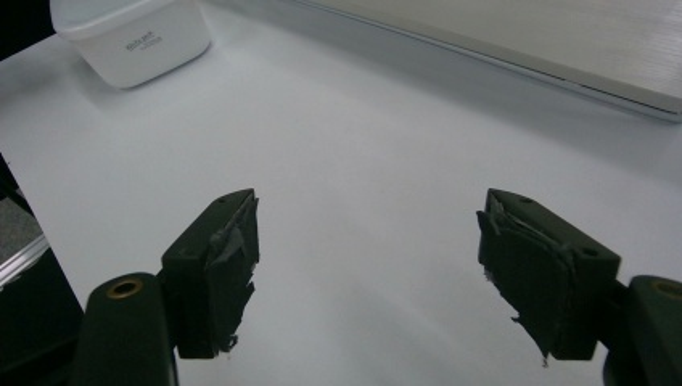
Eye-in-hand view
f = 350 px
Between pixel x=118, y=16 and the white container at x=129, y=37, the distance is 17 mm.
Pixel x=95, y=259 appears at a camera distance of 216 mm.
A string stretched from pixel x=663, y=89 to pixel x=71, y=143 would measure 412 mm.
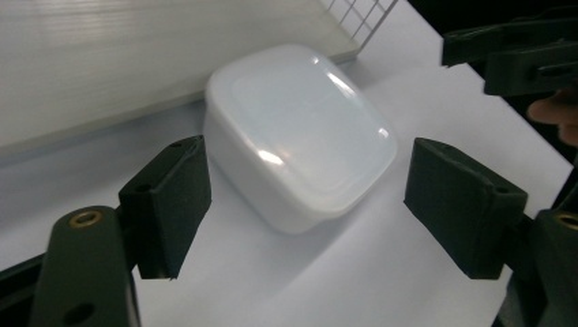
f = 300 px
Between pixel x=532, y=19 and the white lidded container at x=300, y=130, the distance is 179 mm.
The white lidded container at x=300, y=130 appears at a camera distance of 192 mm.
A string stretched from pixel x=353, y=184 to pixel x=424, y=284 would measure 133 mm.
